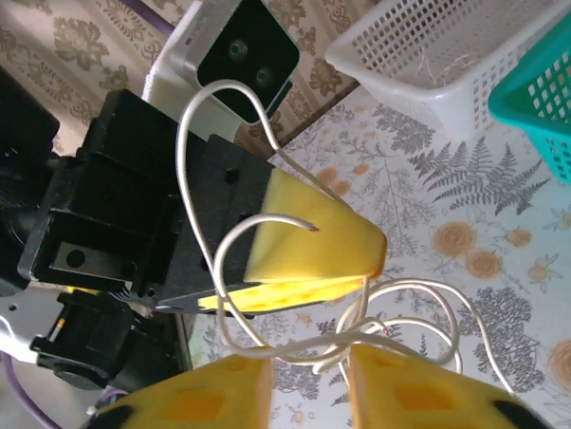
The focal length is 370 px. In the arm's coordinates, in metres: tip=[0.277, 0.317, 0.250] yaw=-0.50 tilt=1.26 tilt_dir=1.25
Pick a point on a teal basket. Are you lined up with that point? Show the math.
Teal basket: at (553, 96)
Spot straight below the gripper: below the image
Error right in the image ~ 0.161 m
Error up in the image ~ 0.261 m
Image right, in the arm's axes = (cos(yaw), sin(yaw)) = (cos(-0.50), sin(-0.50)) = (0.878, -0.479)
Image up, in the arm's axes = (-sin(yaw), cos(yaw)) = (0.479, 0.878)
Move = error right * image right + error up * image up = 0.161 * (0.878, -0.479) + 0.261 * (0.479, 0.878) = (0.266, 0.152) m
Goal = tip + move = (0.277, 0.317) + (0.266, 0.152) = (0.543, 0.469) m
Distance to move = sqrt(0.266**2 + 0.152**2) = 0.306 m
Lined up (within 0.02 m)? 0.306 >= 0.02, so no
